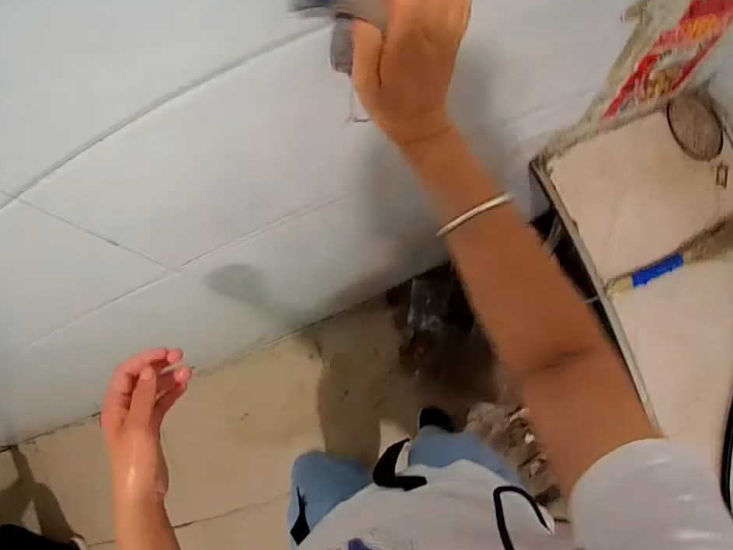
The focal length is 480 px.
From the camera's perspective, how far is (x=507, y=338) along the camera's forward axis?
341mm

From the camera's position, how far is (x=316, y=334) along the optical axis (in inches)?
58.98

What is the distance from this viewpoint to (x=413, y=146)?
0.339 meters

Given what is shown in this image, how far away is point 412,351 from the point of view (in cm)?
144.8

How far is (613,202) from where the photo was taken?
2.529 ft

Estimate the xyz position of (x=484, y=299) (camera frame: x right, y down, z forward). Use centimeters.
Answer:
(8.7, 1.7, 34.7)

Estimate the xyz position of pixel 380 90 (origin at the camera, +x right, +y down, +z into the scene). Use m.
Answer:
(0.011, -0.125, 0.307)

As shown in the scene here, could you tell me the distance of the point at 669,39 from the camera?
1.662ft

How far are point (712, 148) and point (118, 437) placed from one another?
3.552 ft

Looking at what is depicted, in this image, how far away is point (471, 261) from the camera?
35.0 cm

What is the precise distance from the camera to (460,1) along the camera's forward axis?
11.08 inches

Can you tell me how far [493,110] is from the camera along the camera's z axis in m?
0.553

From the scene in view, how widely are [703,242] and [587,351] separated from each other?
0.630m

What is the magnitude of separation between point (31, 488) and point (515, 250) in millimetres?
2057

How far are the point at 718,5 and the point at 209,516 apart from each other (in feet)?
6.244

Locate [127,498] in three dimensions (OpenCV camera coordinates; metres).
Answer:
(-0.191, 0.184, 0.324)
